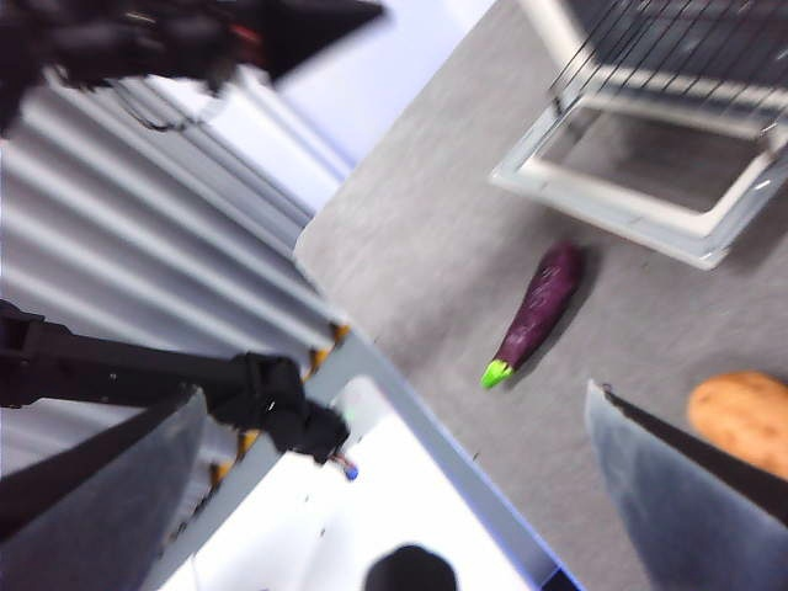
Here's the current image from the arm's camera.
The eggplant closer than 0.88 m to the fingertips? (Y/N)
=> Y.
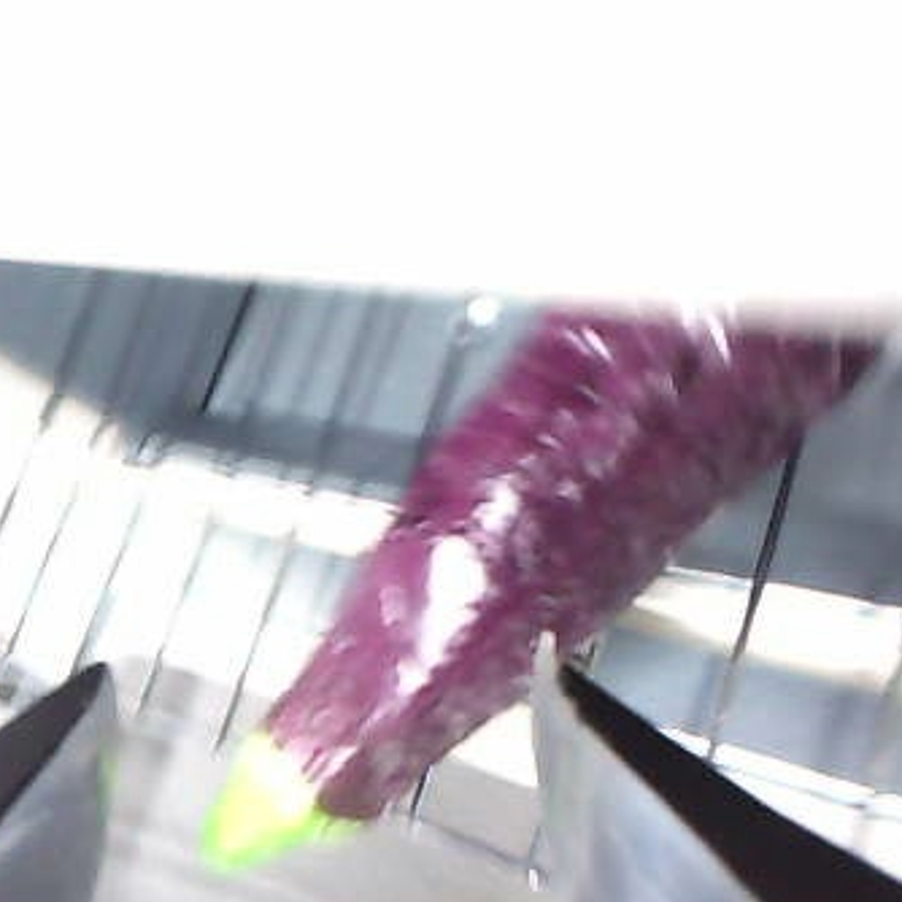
The eggplant closer than 0.08 m to the fingertips? (Y/N)
=> Y.
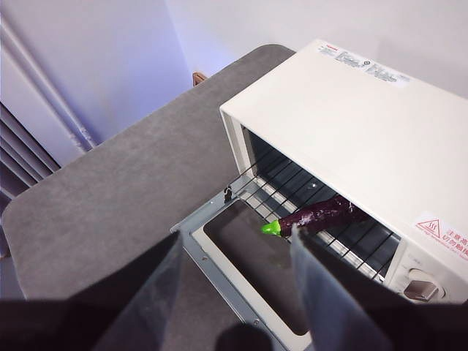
The eggplant closer than 0.21 m to the fingertips? (Y/N)
=> N.
